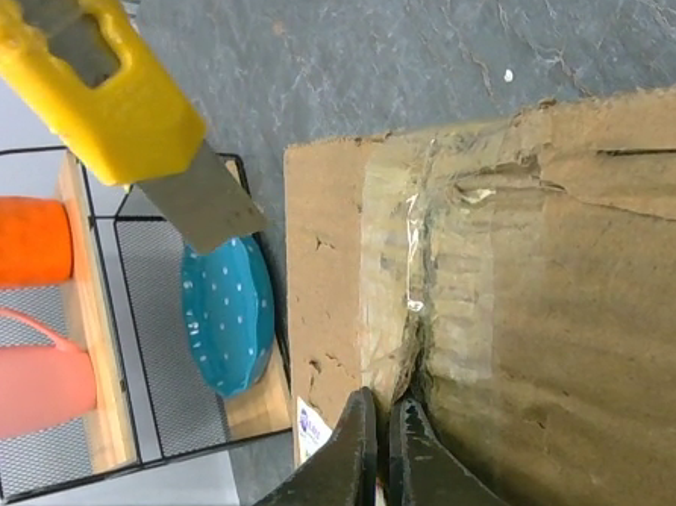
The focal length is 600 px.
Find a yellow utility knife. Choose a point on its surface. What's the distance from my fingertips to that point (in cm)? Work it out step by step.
Where the fingertips would meet: at (387, 405), depth ≈ 14.9 cm
Yellow utility knife: at (49, 24), depth ≈ 8.6 cm
Forward = object depth − fingertip depth = 8.6 − 14.9 = -6.3 cm
Right of the fingertips ≈ -4.9 cm
Down from the fingertips ≈ -6.3 cm
Total distance = √(forward² + right² + down²) = √((-6.3)² + (-4.9)² + (-6.3)²) = 10.2 cm
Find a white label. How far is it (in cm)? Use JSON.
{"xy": [312, 427], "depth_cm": 19.1}
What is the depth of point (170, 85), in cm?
9.9
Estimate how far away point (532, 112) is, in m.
0.098
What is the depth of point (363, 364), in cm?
14.9
